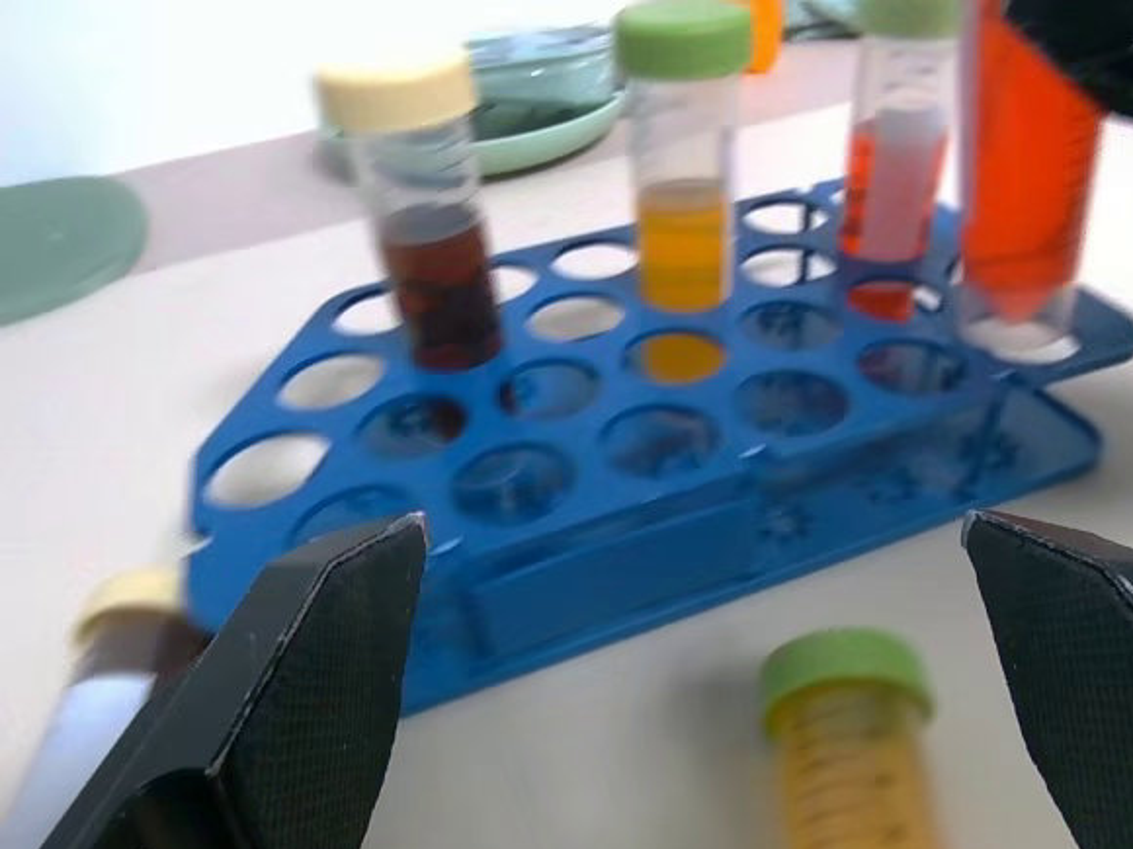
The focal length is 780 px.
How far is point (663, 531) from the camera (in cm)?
18.1
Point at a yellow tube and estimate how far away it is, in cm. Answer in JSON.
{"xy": [848, 697], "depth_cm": 14.6}
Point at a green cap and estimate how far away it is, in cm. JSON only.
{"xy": [671, 40], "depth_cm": 17.9}
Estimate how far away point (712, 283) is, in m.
0.224
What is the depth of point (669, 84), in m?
0.185
